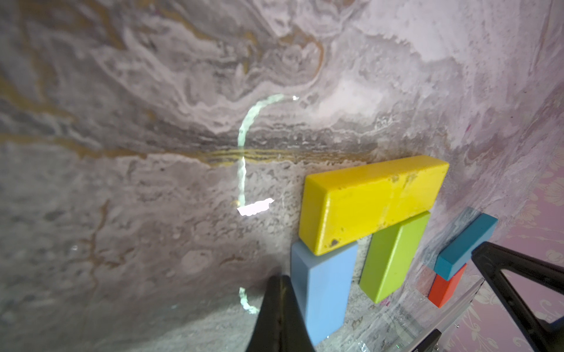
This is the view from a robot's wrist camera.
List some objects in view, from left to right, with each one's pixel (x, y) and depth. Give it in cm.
- light blue block: [321, 284], 9.0 cm
- yellow block: [340, 208], 7.6 cm
- green block: [392, 249], 11.5 cm
- red block: [441, 290], 24.1 cm

